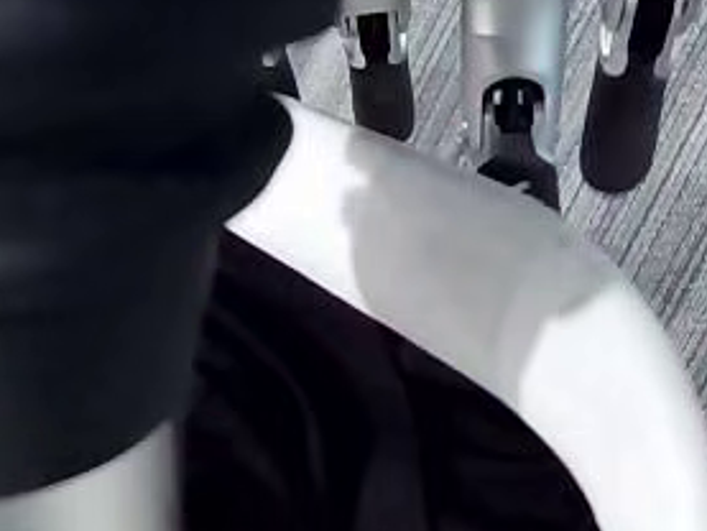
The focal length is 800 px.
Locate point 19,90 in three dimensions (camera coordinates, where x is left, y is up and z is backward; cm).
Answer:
(2.1, 1.1, -5.0)

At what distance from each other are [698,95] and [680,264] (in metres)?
0.124

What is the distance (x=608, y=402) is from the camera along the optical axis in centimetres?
12.6

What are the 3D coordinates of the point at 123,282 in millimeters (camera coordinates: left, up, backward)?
(18, -1, -62)

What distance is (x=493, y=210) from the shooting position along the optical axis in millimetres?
140

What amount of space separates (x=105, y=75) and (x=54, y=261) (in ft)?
0.046

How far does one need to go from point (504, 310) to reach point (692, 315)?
463mm

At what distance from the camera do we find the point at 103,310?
2.44 inches

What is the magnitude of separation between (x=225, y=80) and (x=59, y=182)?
1.4 centimetres

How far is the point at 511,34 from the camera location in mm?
146

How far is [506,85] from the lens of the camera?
0.512ft

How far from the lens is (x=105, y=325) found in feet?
0.207

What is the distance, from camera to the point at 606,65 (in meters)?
0.151

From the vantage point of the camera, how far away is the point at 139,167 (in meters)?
0.058

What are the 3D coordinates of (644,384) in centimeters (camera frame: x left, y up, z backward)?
(-4.5, -1.8, -12.5)

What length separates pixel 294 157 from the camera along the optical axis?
15.8 cm
